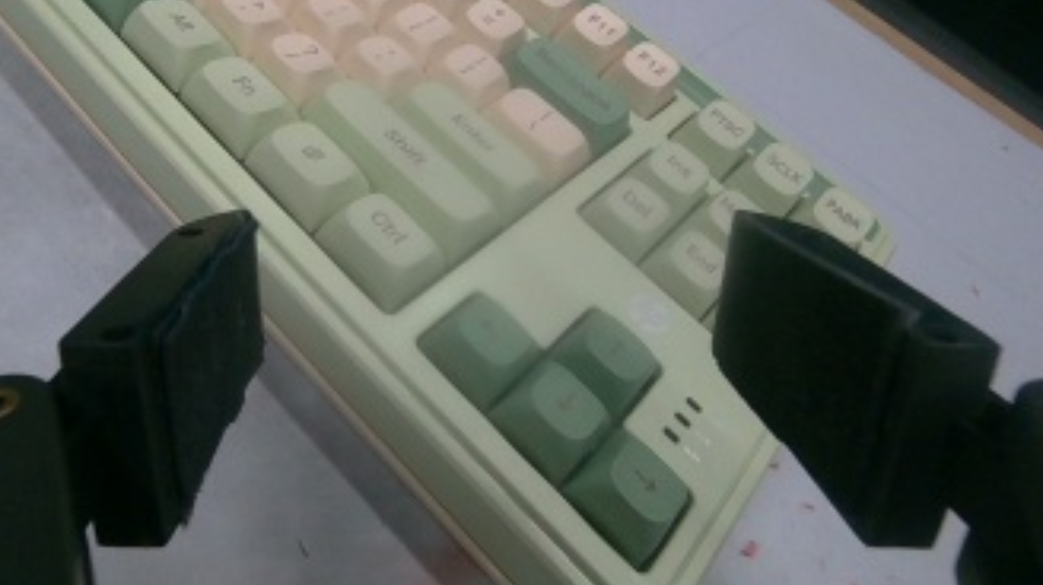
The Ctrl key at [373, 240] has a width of 2cm.
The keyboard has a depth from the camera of 17cm.
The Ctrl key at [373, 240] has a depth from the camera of 14cm.
